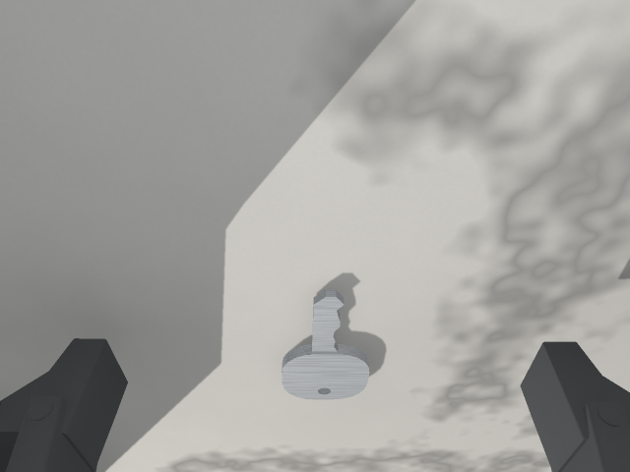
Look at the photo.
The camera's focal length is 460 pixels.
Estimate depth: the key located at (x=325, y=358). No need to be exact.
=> I'd estimate 13 centimetres.
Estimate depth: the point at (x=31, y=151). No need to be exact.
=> I'd estimate 9 centimetres.
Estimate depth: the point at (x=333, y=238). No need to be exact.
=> I'd estimate 10 centimetres.
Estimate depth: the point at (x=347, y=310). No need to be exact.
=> I'd estimate 12 centimetres.
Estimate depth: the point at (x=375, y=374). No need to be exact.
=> I'd estimate 14 centimetres.
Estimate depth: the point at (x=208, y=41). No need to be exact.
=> I'd estimate 7 centimetres.
